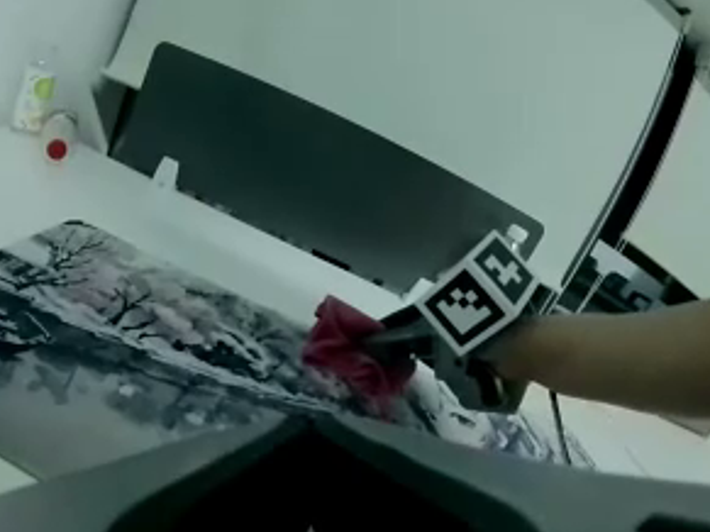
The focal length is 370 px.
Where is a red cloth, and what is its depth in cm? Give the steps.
Location: (337, 337)
Edges: (315, 327), (409, 380)
Size in pixels = √((409 - 315)² + (380 - 327)²) = 108 px
Real size ≈ 12.5 cm
Depth = focal length × real size / size in pixels = 370 × 12.5 / 108 = 42.8 cm
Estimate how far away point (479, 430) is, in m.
0.396
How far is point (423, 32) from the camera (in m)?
0.732
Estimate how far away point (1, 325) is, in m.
0.236
